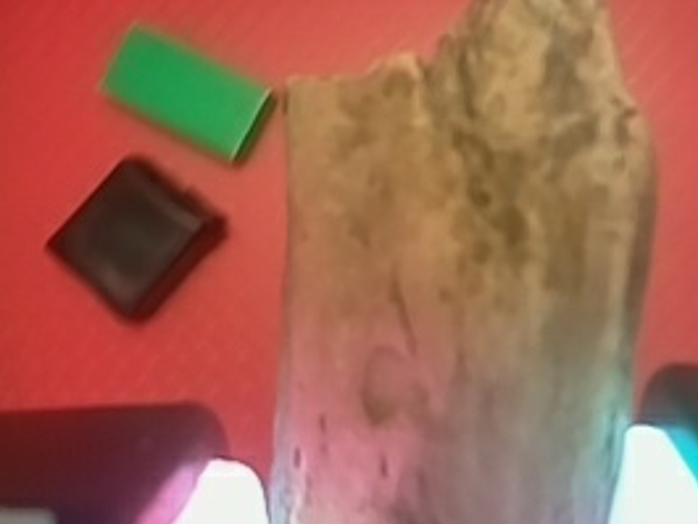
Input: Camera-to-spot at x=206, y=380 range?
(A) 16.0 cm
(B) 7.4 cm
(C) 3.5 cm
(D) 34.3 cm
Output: (D)
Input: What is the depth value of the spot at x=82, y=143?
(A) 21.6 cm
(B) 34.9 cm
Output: (B)
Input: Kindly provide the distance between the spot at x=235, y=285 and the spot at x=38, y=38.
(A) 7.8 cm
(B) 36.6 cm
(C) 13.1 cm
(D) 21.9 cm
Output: (C)
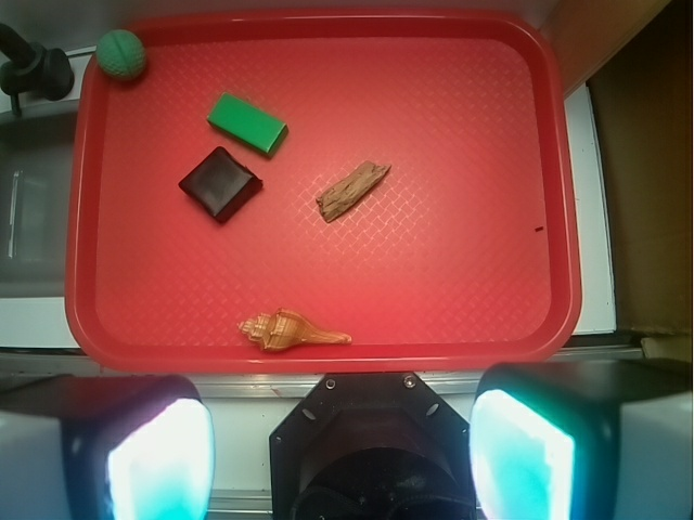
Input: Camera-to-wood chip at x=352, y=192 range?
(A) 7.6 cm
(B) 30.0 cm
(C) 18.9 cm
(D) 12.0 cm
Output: (B)
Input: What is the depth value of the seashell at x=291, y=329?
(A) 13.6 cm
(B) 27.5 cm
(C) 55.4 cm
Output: (B)
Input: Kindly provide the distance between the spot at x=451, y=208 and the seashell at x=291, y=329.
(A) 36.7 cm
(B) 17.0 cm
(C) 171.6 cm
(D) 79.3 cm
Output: (B)
